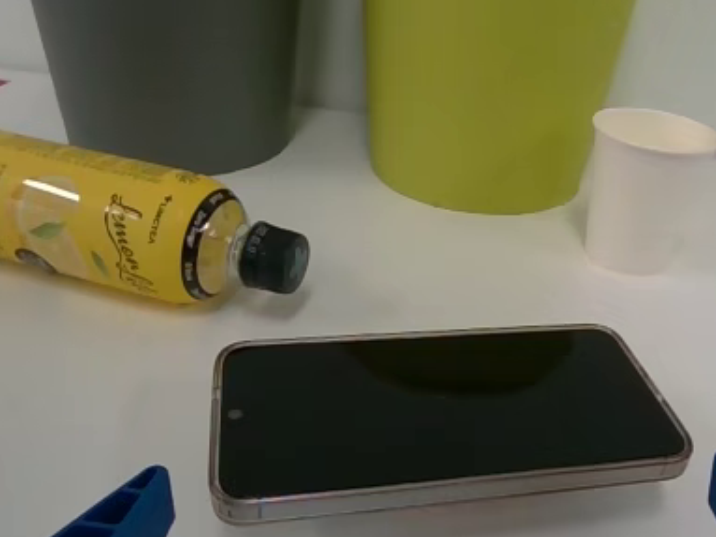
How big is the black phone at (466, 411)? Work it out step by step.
Real size ≈ 16.3 cm
Edges: (211, 436), (659, 393)
Size in pixels = √((659 - 211)² + (436 - 393)²) = 450 px
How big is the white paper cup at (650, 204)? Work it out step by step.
Real size ≈ 10.0 cm
Edges: (645, 274), (658, 110)
Size in pixels = √((658 - 645)² + (274 - 110)²) = 165 px
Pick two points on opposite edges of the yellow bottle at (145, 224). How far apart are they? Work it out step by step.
Real size ≈ 6.0 cm
Edges: (132, 292), (158, 167)
Size in pixels = √((158 - 132)² + (292 - 167)²) = 128 px
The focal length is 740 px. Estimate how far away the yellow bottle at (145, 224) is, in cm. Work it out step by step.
Depth = focal length × real size / size in pixels = 740 × 6.0 / 128 = 34.7 cm
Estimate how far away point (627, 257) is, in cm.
42.8
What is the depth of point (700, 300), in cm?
41.6
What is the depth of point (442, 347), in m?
0.290
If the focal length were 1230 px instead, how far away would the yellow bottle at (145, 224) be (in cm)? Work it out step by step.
Depth = focal length × real size / size in pixels = 1230 × 6.0 / 128 = 57.7 cm
